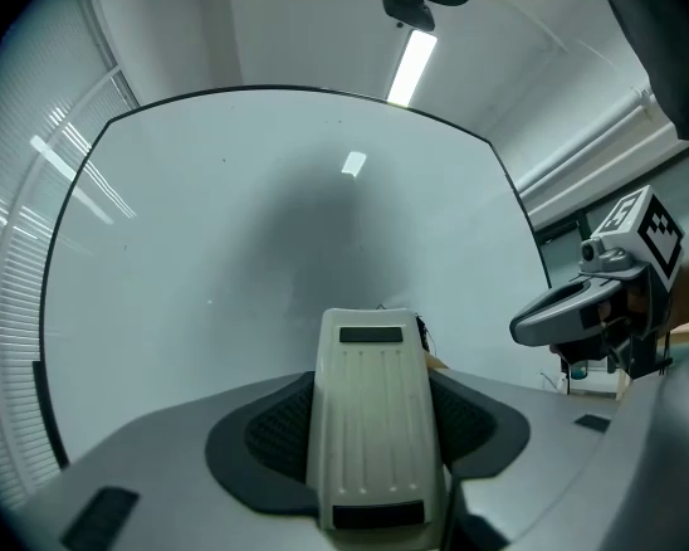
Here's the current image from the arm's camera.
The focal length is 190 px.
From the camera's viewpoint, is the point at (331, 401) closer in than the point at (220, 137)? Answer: yes
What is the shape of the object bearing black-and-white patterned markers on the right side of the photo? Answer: The object bearing the patterned markers is shaped like a cube.
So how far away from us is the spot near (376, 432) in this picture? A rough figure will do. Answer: 6 centimetres
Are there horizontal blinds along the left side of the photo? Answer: Yes, there are horizontal blinds along the left side of the photo.
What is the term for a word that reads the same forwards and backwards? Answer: A word that reads the same forwards and backwards is called a palindrome.
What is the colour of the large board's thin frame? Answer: The thin frame of the large board is black.
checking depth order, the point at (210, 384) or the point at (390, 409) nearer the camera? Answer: the point at (390, 409)
